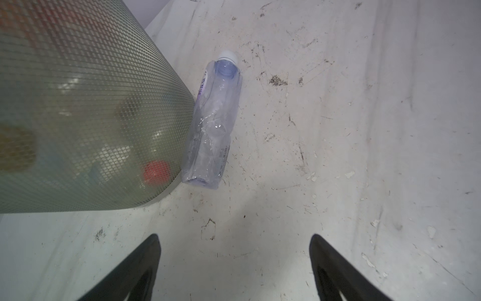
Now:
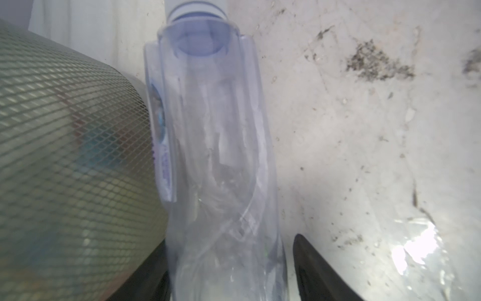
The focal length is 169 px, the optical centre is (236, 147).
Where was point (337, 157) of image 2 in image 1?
[266, 109]
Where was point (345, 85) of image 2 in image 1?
[269, 87]
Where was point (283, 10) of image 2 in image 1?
[250, 66]
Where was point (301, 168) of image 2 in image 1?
[254, 115]
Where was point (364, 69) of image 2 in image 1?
[274, 82]
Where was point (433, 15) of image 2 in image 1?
[291, 69]
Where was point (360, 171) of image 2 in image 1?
[273, 113]
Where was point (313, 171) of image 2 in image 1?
[258, 115]
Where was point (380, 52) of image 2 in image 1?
[278, 78]
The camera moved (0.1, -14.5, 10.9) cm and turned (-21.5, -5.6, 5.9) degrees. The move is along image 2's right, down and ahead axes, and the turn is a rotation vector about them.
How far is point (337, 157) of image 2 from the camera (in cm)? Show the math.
Same point in image 1: (266, 109)
Lens distortion: small
With the camera's turn undone = (266, 109) rotated by (21.5, 5.6, -5.9) degrees = (282, 25)
Disparity in y = 25 - 157 = -132 px
Pixels from centre = 25 - 147 = -122 px
Depth = (focal length * move down - pixels from centre * move ahead) / disparity = (169 * (-14.5) - (-122) * 10.9) / (-132) = (-2450.5 - (-1329.8)) / (-132) = -1120.7 / (-132) = 8.5 cm
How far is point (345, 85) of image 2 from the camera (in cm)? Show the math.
Same point in image 1: (269, 87)
Lens distortion: small
With the camera's turn undone = (269, 87) rotated by (21.5, 5.6, -5.9) degrees = (286, -9)
Disparity in y = -9 - 85 = -94 px
Pixels from centre = -9 - 147 = -156 px
Depth = (focal length * move down - pixels from centre * move ahead) / disparity = (169 * (-14.5) - (-156) * 10.9) / (-94) = (-2450.5 - (-1700.4)) / (-94) = -750.1 / (-94) = 8.0 cm
